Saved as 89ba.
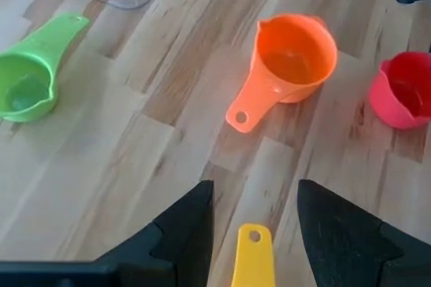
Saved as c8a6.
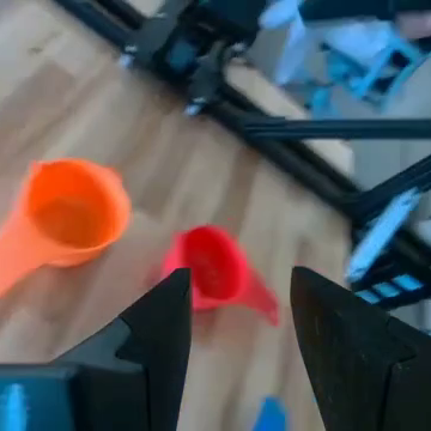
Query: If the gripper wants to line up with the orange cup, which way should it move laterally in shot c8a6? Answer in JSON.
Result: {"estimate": "left"}
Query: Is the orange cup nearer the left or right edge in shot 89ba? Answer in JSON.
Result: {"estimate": "right"}
